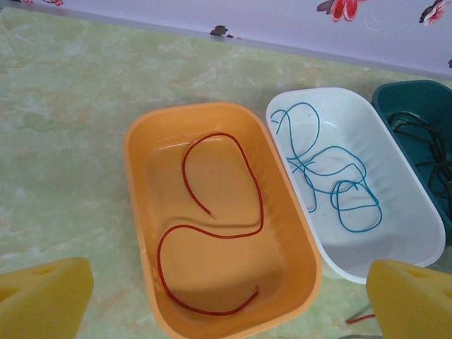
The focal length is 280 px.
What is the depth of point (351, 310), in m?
0.32
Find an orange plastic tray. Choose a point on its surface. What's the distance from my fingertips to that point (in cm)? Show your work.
Where the fingertips would meet: pixel (229, 256), depth ≈ 9.5 cm
Orange plastic tray: pixel (212, 273), depth ≈ 30.5 cm
Forward = object depth - fingertip depth = 30.5 - 9.5 = 21.0 cm
Right of the fingertips ≈ -1.6 cm
Down from the fingertips ≈ 8.5 cm
Distance = √(forward² + right² + down²) = √(21.0² + (-1.6)² + 8.5²) = 22.7 cm
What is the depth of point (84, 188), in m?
0.33
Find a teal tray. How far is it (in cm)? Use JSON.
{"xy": [424, 98], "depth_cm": 44.7}
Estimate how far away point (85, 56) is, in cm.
42.1
